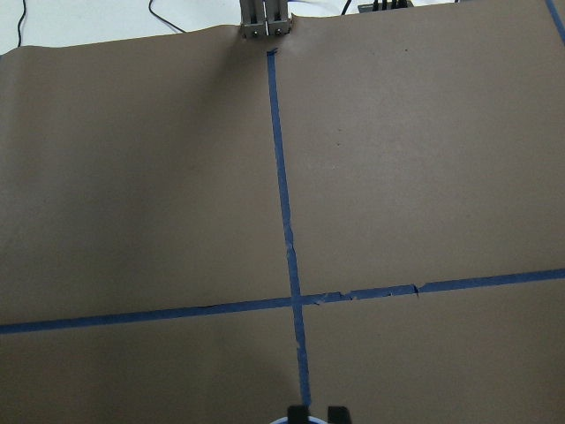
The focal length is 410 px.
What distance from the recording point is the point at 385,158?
1.617 feet

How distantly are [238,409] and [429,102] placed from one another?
0.422 meters

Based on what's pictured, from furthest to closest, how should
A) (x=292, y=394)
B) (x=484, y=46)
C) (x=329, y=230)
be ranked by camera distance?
1. (x=484, y=46)
2. (x=329, y=230)
3. (x=292, y=394)

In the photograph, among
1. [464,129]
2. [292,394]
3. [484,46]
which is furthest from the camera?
[484,46]

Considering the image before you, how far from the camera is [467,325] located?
414 mm

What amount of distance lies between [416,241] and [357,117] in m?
0.175

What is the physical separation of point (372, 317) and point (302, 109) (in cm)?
27.2

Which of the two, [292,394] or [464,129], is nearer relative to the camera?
[292,394]

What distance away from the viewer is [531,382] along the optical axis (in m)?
0.390

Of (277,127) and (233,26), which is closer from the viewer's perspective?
(277,127)

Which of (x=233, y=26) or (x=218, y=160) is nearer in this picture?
(x=218, y=160)

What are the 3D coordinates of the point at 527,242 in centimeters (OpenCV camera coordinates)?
(26.5, 3.5, 44.3)

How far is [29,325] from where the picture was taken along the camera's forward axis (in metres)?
0.441

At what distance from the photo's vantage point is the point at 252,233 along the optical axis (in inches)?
18.35

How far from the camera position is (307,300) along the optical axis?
433 millimetres

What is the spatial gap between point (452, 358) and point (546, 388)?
88 millimetres

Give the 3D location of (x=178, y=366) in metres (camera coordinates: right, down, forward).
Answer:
(-0.107, 0.158, 0.415)

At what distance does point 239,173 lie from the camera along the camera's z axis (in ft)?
1.630

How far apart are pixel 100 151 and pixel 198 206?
0.155 metres

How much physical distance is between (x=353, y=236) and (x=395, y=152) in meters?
0.121

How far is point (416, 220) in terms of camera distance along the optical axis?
0.460 metres

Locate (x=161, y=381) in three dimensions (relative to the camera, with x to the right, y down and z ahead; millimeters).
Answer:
(-123, 172, 411)

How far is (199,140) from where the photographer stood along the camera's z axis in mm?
519
